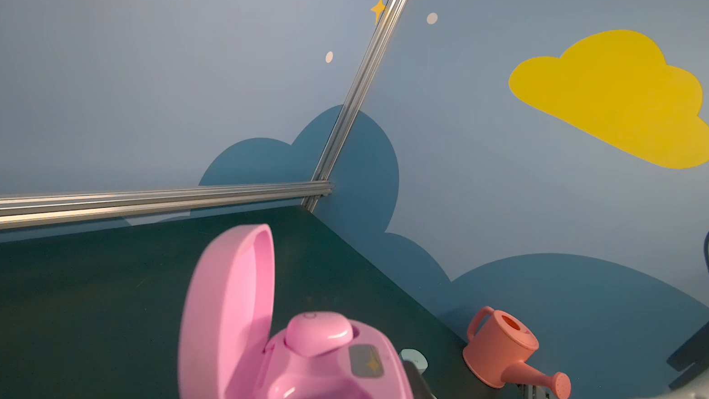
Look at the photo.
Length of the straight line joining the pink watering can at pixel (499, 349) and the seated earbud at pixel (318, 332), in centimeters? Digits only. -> 65.1
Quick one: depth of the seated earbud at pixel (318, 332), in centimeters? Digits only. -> 9.0
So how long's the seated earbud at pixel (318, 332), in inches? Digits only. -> 0.8
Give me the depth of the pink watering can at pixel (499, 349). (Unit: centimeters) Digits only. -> 59.1
